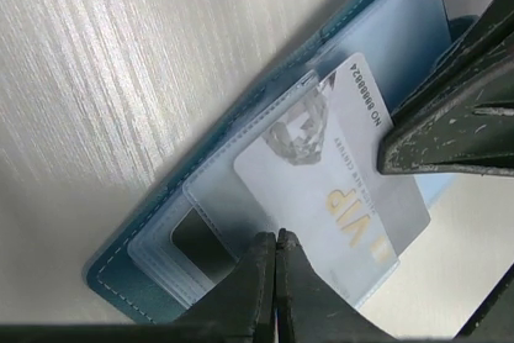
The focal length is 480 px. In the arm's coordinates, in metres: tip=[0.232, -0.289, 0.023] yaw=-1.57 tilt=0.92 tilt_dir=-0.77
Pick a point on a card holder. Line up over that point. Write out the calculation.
Card holder: pixel (111, 274)
Spot straight below the gripper: (248, 232)
Offset right in the picture ≈ -0.048 m
Offset up in the picture ≈ 0.002 m
Picture right, in the arm's axes = (cos(yaw), sin(yaw)) = (cos(-1.57), sin(-1.57)) = (0.001, -1.000)
Picture up, in the arm's axes = (-sin(yaw), cos(yaw)) = (1.000, 0.001)
Move = offset right · picture right + offset up · picture up = -0.048 · (0.001, -1.000) + 0.002 · (1.000, 0.001) = (0.002, 0.048) m
Target = tip + move = (0.232, -0.289) + (0.002, 0.048) = (0.234, -0.241) m
Distance to move = √(0.002² + 0.048²) = 0.048 m
Lined up before the move (within 0.02 m)? 0.048 ≥ 0.02, so no
